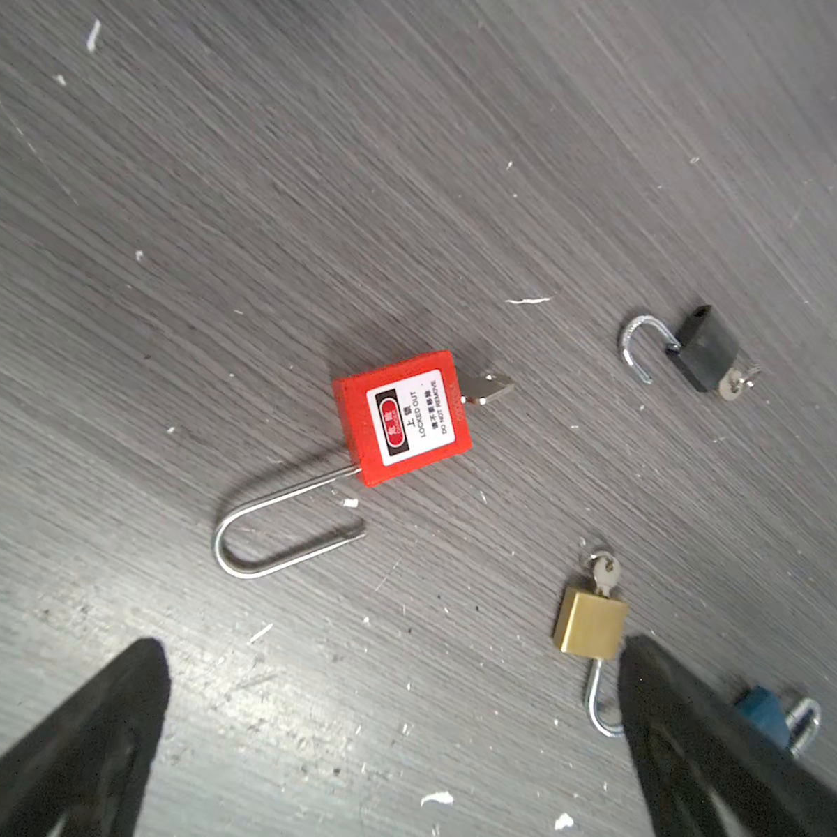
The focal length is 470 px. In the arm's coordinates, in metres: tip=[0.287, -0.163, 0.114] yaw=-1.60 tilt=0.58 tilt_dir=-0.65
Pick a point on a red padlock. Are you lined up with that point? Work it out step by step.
Red padlock: pixel (399, 416)
Where the gripper would land: (295, 537)
Error right in the picture ≈ 0.035 m
Error up in the picture ≈ 0.044 m
Picture right, in the arm's axes = (cos(yaw), sin(yaw)) = (cos(-1.60), sin(-1.60)) = (-0.029, -1.000)
Picture up, in the arm's axes = (-sin(yaw), cos(yaw)) = (1.000, -0.029)
Move = error right * picture right + error up * picture up = 0.035 * (-0.029, -1.000) + 0.044 * (1.000, -0.029) = (0.043, -0.036) m
Target = tip + move = (0.287, -0.163) + (0.043, -0.036) = (0.330, -0.199) m
Distance to move = sqrt(0.043^2 + (-0.036)^2) = 0.056 m
Lined up (within 0.02 m)? 0.056 >= 0.02, so no
